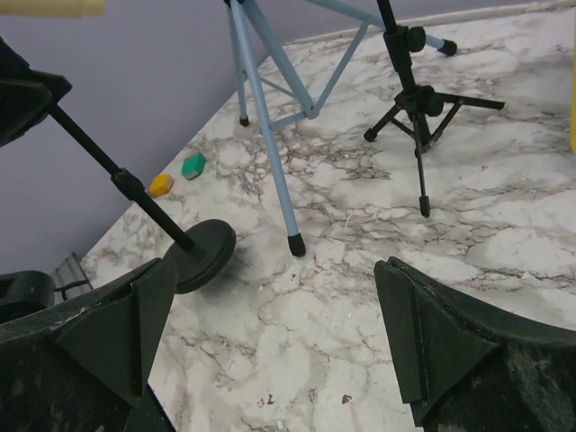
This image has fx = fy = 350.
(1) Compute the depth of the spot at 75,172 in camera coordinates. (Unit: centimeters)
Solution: Close to 73.6 cm.
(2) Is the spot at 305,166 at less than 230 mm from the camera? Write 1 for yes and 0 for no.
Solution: 0
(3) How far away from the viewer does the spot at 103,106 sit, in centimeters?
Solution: 73.5 cm, roughly.
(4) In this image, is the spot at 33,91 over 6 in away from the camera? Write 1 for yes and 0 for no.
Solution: 1
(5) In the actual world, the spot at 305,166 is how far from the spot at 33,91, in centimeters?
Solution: About 34.5 cm, straight-line.
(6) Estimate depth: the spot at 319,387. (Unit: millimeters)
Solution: About 327 mm.
